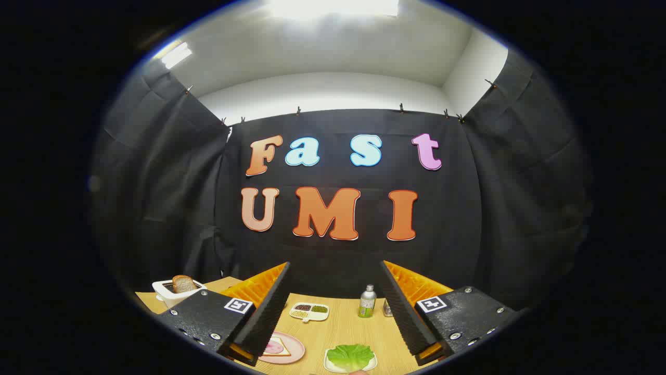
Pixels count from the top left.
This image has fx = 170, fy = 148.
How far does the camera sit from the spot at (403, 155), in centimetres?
96.1 centimetres.
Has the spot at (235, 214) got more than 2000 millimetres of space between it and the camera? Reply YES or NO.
NO.
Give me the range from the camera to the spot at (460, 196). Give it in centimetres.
83.3 centimetres.
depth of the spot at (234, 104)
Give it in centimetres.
229.1 centimetres.
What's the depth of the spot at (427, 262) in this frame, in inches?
29.9 inches.
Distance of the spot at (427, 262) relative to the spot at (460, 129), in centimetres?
112.2 centimetres.
